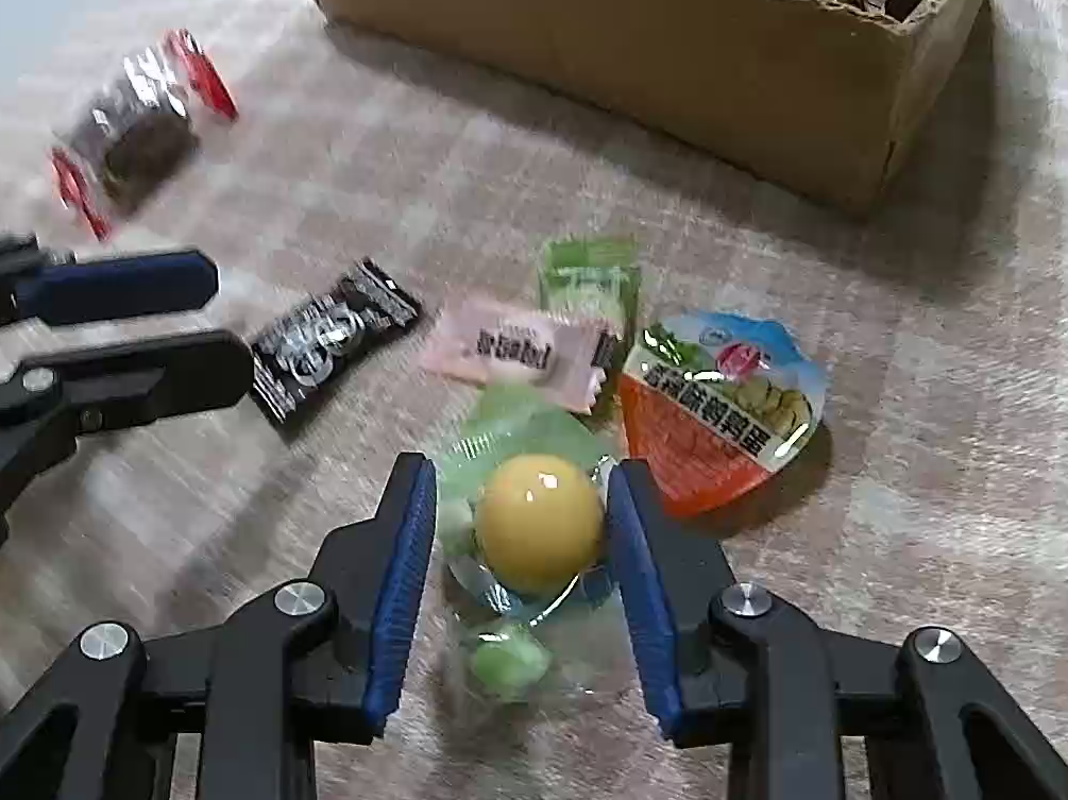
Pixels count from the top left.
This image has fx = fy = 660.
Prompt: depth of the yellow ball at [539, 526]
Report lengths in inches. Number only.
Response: 4.4

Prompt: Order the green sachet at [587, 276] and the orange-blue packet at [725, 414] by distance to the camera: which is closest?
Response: orange-blue packet

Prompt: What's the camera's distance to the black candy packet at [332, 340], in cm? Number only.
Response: 16.4

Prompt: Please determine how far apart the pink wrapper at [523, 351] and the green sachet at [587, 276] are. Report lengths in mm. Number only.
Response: 25

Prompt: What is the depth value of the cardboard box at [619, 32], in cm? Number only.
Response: 15.8

